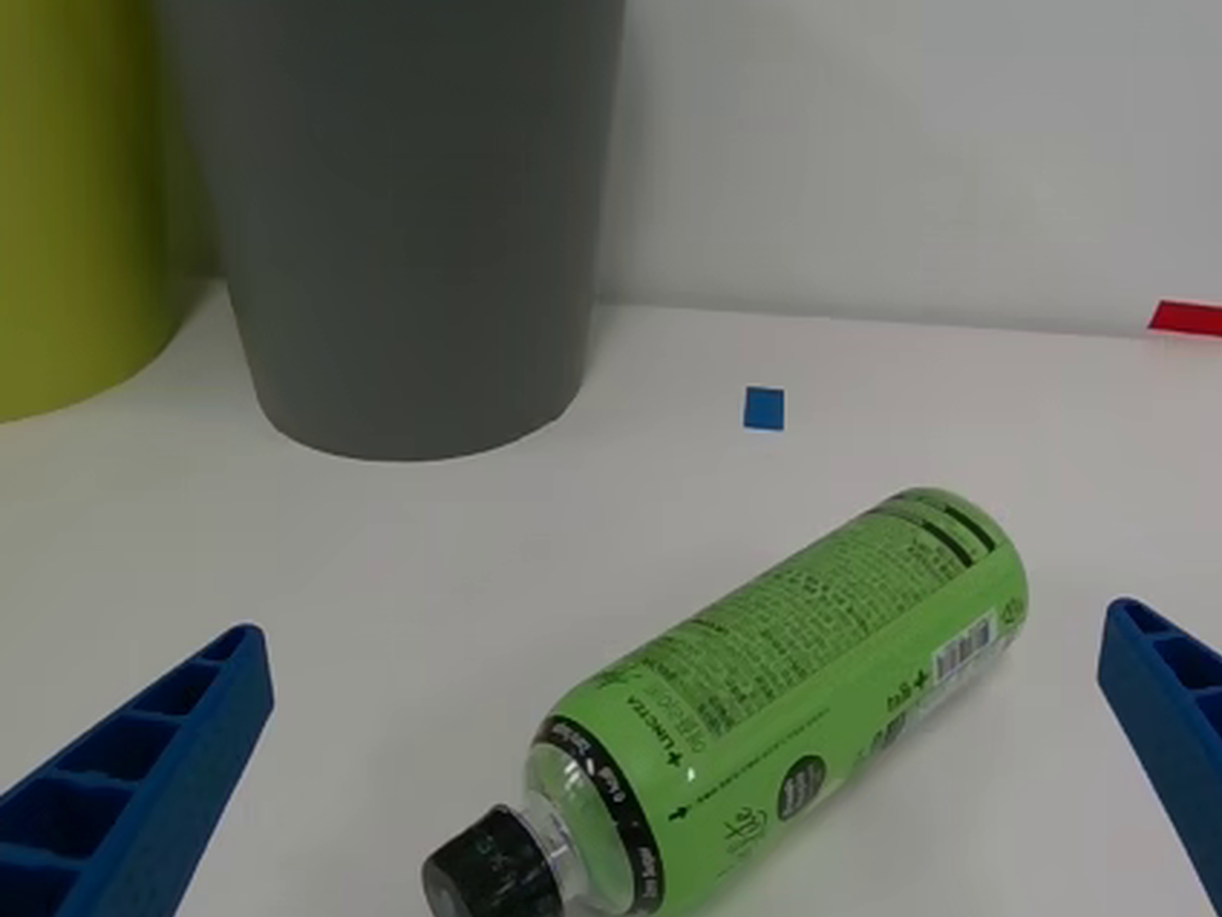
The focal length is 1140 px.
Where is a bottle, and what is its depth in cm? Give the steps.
Location: (759, 713)
Opposite edges: (646, 645), (794, 822)
Apparent size = sqrt((794 - 646)^2 + (822 - 645)^2) = 231 px
Actual size ≈ 6.1 cm
Distance = focal length * actual size / apparent size = 1140 * 6.1 / 231 = 30.1 cm
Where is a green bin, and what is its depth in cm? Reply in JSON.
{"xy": [76, 145], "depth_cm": 47.5}
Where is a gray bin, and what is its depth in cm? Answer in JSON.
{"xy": [404, 177], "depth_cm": 42.4}
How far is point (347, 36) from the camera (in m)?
0.39
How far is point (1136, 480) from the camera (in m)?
0.51
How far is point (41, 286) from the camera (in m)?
0.49
